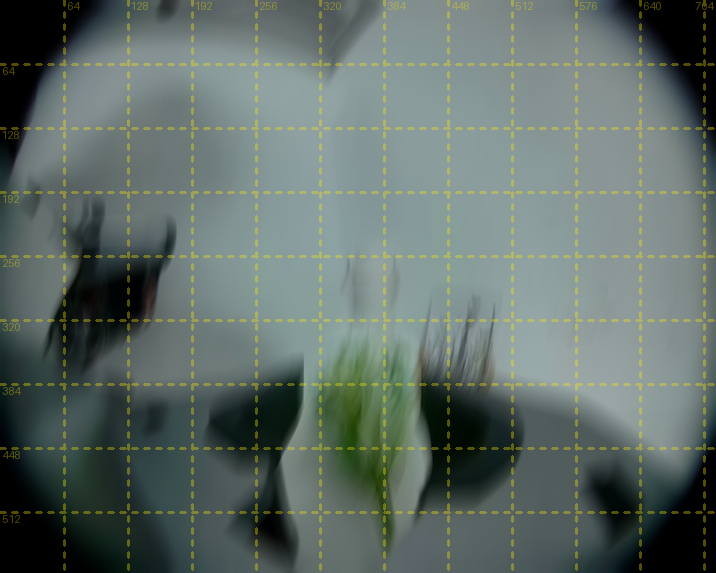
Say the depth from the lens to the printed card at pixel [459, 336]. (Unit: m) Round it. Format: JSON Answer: {"result_m": 0.19}
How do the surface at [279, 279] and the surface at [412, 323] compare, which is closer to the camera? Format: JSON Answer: {"result": "surface at [412, 323]"}
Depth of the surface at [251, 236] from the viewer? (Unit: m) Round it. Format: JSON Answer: {"result_m": 0.24}
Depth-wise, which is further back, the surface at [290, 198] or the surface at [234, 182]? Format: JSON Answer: {"result": "surface at [290, 198]"}
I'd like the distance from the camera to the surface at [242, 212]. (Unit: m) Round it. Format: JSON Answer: {"result_m": 0.23}
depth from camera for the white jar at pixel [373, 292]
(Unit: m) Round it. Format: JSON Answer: {"result_m": 0.24}
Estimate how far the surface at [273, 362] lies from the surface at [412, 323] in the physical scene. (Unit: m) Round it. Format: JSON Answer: {"result_m": 0.25}
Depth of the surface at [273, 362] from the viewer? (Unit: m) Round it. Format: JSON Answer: {"result_m": 0.27}
